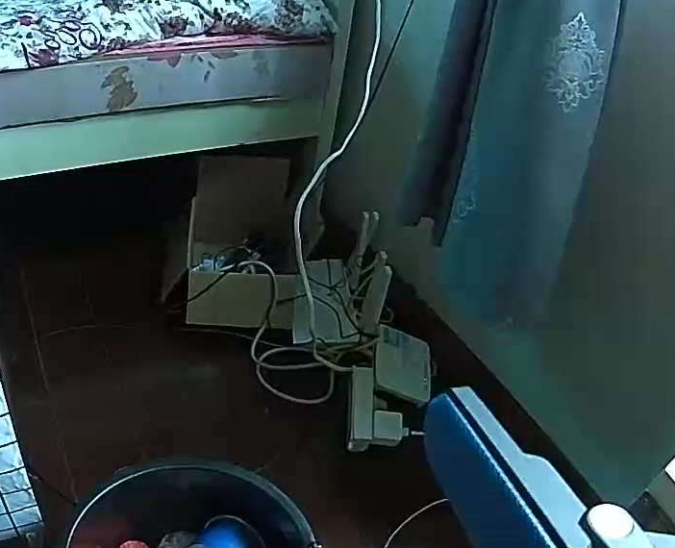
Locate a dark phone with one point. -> not visible
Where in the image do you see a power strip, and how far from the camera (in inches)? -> (362, 404), 36.4 in
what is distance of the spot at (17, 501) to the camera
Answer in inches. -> 18.5 in
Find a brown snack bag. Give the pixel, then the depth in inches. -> no brown snack bag visible
